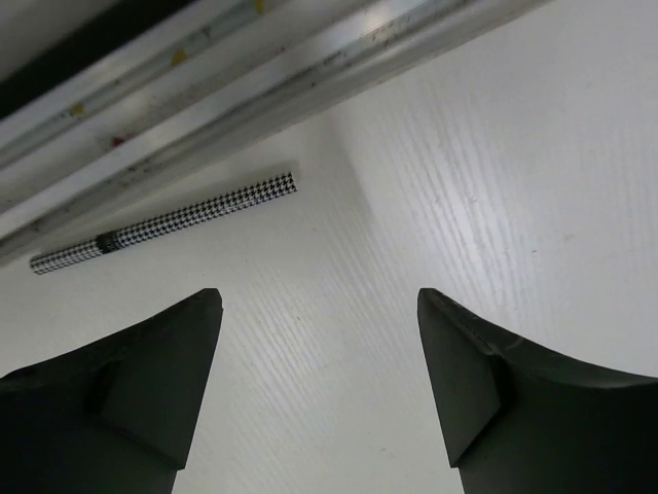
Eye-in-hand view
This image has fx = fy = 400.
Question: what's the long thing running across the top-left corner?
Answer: a scuffed metal rail or track

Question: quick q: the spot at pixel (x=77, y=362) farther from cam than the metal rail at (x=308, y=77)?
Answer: no

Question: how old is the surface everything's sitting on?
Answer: can't tell from the photo

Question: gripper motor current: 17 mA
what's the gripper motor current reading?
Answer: 17 mA

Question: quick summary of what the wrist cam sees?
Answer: A black-and-white houndstooth stick, likely a pencil, lies on a pale wood-grain surface beside a scuffed metal rail, with two dark gripper fingers at the bottom.

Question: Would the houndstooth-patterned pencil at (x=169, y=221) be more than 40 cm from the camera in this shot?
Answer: no

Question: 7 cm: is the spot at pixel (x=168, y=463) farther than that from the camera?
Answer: yes

